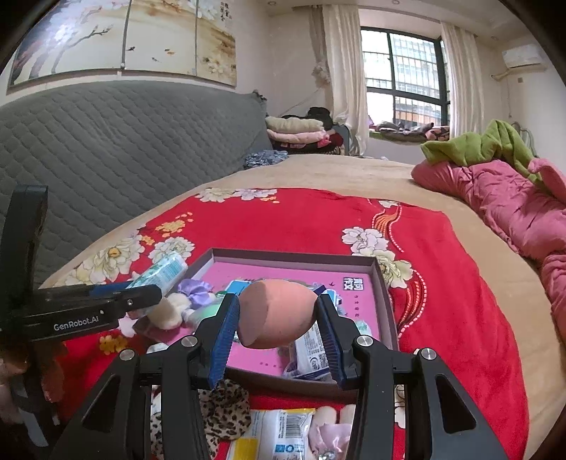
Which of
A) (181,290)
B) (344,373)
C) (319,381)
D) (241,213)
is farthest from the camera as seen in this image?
(241,213)

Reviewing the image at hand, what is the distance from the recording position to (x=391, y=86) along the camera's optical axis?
94.82 inches

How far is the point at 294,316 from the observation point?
10.6 centimetres

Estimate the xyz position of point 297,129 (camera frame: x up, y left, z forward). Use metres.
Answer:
(0.978, -0.157, 1.704)

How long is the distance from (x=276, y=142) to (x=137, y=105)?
137.3 centimetres

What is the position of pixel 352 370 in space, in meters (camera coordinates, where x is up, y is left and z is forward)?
(-0.046, -0.026, 0.065)

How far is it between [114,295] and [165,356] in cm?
10.4

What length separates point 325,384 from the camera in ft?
0.511

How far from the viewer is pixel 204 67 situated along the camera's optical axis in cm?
110.7

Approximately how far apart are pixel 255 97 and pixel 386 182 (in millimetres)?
1405

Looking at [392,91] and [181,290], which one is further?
[392,91]

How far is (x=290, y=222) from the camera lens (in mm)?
523

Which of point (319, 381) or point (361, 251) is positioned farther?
point (361, 251)

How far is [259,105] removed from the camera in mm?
1592

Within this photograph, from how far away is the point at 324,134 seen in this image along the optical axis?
1.741 meters

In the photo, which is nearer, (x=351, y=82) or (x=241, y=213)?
(x=241, y=213)

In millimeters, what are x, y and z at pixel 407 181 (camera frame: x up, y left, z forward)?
(304, -638, 924)

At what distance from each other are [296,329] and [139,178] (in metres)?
0.813

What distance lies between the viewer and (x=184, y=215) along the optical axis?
584mm

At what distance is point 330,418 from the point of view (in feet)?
0.469

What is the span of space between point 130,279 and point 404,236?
0.580 metres

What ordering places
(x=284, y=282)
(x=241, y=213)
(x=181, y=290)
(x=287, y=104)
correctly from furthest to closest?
(x=287, y=104), (x=241, y=213), (x=181, y=290), (x=284, y=282)

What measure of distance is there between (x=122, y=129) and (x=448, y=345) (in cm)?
101.2
